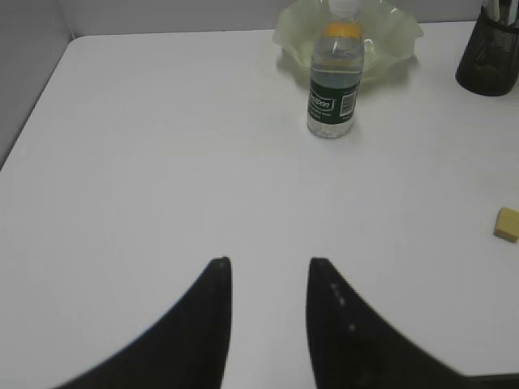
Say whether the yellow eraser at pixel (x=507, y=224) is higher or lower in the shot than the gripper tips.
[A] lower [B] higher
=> [B]
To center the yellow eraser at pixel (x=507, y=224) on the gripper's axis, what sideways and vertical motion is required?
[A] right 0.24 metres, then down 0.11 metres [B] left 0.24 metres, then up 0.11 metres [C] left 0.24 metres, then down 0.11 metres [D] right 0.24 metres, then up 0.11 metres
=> [A]
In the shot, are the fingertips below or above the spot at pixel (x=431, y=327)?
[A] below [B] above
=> [B]
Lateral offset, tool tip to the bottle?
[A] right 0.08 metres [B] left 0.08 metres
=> [A]
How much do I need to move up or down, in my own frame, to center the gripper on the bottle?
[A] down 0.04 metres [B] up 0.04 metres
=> [B]
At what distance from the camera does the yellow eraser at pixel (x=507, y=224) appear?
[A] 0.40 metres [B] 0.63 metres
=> [A]
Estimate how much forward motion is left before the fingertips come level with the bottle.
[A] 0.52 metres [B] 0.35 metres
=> [B]
